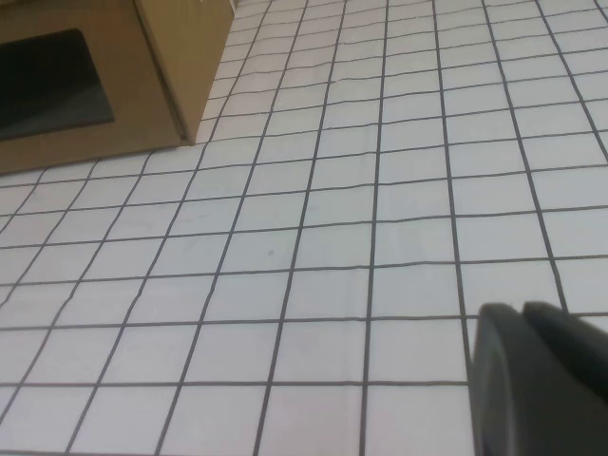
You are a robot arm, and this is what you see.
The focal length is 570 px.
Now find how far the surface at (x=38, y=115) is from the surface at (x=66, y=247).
about 13.0 cm
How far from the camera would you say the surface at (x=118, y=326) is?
about 33.7 cm
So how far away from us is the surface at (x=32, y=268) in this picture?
about 39.8 cm
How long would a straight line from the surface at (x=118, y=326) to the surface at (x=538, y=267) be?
about 23.6 cm
